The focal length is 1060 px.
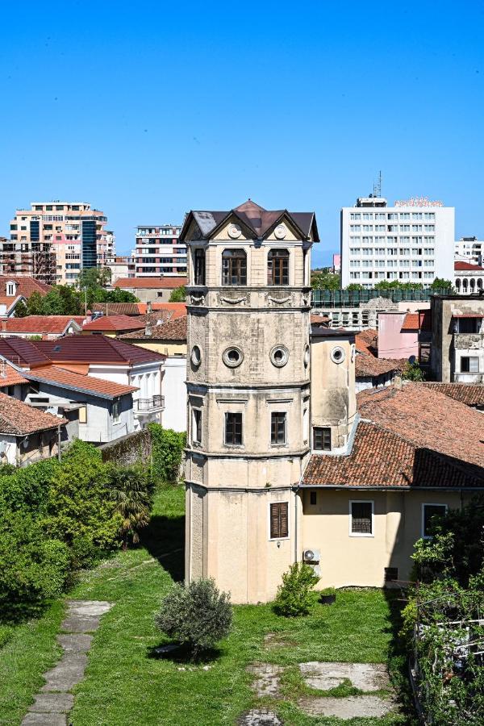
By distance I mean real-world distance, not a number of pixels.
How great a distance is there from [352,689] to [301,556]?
9910 mm

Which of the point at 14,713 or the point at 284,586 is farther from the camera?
the point at 284,586

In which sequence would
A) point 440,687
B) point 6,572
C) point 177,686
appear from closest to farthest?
point 440,687, point 177,686, point 6,572

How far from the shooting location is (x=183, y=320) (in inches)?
3127

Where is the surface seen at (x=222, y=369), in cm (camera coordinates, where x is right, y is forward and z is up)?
(-74, 3962, -23)

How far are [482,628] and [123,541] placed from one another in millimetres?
22646

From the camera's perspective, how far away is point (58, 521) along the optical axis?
4453 cm

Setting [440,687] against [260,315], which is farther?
[260,315]

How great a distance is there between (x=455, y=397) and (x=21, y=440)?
27.2 meters

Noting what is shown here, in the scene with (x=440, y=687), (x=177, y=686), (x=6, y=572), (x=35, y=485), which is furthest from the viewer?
(x=35, y=485)

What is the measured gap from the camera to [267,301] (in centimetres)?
3934

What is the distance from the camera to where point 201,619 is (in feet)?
109

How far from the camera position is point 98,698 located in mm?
30609

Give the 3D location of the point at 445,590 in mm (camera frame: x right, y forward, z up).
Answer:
(5929, 30812, -6609)

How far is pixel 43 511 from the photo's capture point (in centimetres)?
4528

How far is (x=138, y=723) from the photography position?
28.9m

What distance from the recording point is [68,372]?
64062 millimetres

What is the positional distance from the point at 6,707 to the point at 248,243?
18.2m

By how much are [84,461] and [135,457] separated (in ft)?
45.3

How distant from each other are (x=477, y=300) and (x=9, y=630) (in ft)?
157

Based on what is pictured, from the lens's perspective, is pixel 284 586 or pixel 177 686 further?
pixel 284 586

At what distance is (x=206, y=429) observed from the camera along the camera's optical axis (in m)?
39.8

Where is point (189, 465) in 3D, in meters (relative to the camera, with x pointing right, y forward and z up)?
(-2.03, 40.72, -3.96)
